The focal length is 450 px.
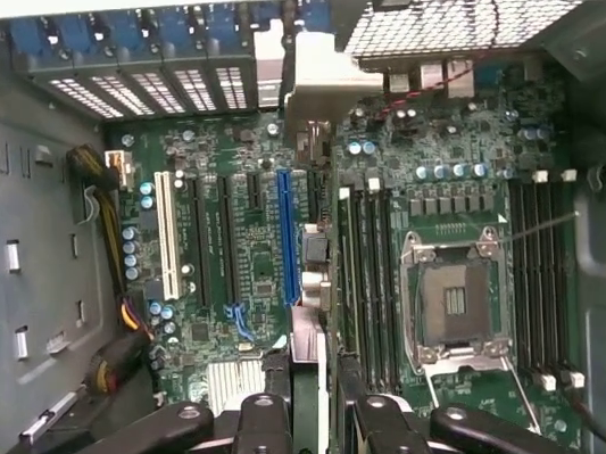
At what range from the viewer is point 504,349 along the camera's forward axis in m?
0.322

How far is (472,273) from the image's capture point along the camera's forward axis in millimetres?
322

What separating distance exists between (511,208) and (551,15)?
0.430 ft

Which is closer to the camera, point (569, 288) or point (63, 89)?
point (63, 89)

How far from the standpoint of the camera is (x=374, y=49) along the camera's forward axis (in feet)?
0.873

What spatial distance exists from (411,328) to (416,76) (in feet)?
0.565

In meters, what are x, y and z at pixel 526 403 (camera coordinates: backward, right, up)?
(-0.326, 0.161, -0.127)

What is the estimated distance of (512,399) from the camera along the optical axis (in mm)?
328

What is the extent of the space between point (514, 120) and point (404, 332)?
0.560 feet

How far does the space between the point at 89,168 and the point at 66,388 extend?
0.116m

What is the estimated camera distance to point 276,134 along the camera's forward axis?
1.023 feet

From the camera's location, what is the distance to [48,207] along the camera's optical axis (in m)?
0.222

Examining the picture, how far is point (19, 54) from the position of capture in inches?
7.59

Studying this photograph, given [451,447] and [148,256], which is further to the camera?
[148,256]

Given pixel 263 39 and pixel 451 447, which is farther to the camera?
pixel 263 39

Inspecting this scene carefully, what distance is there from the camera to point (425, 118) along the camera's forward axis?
1.046 feet

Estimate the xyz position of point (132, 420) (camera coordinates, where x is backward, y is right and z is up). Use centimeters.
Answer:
(-25.5, -10.0, -11.4)
